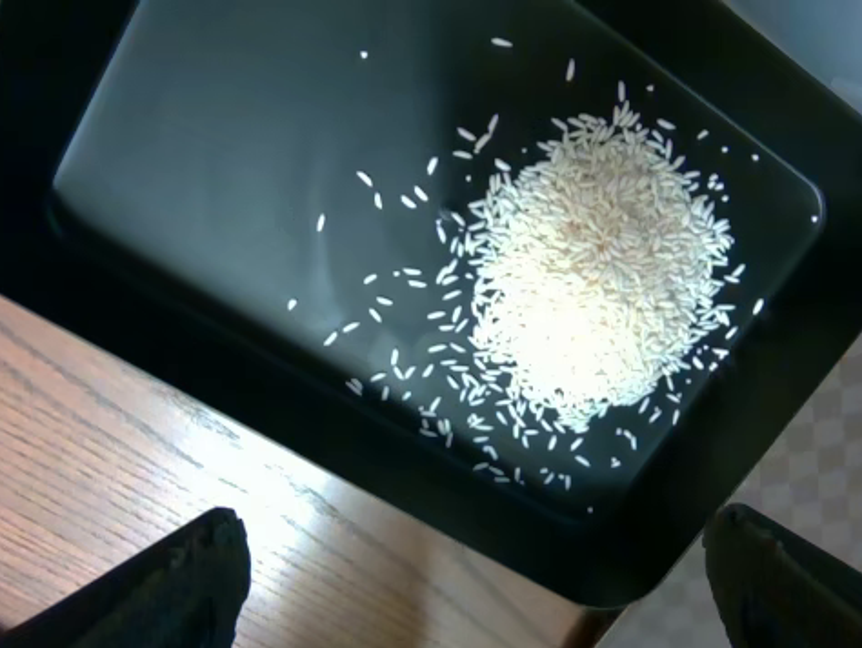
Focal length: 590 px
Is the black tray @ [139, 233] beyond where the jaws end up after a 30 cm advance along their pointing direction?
no
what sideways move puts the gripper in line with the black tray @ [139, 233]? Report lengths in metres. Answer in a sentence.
The lateral offset of the black tray @ [139, 233] from the gripper fingertips is 0.120 m to the left.
